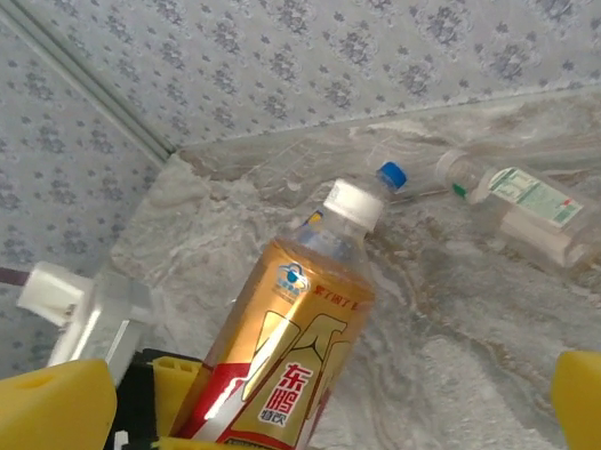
<question>A robot ignoring depth compares the image sizes of the white cap seen at (347, 201) and the blue cap seen at (391, 174). Would it overestimate or underestimate the true size of the blue cap seen at (391, 174) relative to the white cap seen at (347, 201)?
A) overestimate
B) underestimate</question>
<answer>B)</answer>
<question>Would the white cap seen at (347, 201) lead if the blue cap seen at (391, 174) and the white cap seen at (347, 201) got reeled in toward the camera together?
A) no
B) yes</question>
<answer>B)</answer>
<question>Which way does the blue cap seen at (391, 174) travel if it's shoved outward, away from the photo's middle, left or right?
A) left
B) right</question>
<answer>B)</answer>
<question>Should someone push the blue cap seen at (391, 174) leftward, as the camera sees it, to bring it within the gripper's reach?
A) yes
B) no</question>
<answer>A)</answer>
